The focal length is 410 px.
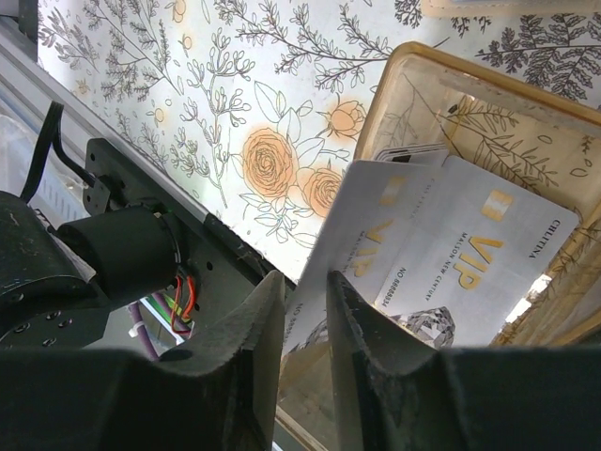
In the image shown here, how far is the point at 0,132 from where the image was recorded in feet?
1.392

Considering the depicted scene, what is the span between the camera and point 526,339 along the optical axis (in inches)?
6.64

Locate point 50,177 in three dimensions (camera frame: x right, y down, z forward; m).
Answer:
(-0.237, -0.046, 0.386)

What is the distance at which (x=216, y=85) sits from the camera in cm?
23.8

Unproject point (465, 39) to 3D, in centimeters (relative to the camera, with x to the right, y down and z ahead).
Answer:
(6.4, -7.2, 15.7)

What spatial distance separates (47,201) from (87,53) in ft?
0.565

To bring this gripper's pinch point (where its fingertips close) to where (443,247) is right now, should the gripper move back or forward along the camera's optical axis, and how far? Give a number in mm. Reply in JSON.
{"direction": "forward", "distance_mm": 24}

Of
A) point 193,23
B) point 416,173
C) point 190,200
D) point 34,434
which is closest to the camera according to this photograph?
point 34,434

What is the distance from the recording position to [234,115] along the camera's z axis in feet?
0.773

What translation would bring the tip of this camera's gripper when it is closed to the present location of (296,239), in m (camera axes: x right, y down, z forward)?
(-0.004, -0.012, 0.083)

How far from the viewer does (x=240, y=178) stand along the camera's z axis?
245 millimetres

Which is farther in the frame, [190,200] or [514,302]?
[190,200]

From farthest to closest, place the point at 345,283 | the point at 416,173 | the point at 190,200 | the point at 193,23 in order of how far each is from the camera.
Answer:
the point at 190,200 > the point at 193,23 > the point at 416,173 > the point at 345,283

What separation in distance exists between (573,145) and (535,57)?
0.034 metres

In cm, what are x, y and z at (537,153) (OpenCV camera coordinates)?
(8.9, -2.7, 15.1)

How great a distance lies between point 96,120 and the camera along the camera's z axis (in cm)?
32.1

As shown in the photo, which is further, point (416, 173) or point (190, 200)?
point (190, 200)

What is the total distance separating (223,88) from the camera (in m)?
0.235

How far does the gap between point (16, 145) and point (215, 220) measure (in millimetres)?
282

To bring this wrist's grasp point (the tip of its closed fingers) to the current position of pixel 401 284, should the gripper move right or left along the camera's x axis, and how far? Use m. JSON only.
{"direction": "right", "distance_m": 0.044}

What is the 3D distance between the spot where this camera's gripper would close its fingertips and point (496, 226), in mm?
81

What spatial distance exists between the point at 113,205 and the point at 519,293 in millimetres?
284

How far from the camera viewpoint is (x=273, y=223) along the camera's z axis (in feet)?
0.786

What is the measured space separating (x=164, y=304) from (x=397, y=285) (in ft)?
0.732

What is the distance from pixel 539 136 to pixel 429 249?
0.199ft

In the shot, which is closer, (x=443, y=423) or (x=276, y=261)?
(x=443, y=423)

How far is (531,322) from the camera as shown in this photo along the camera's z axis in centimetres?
16.5
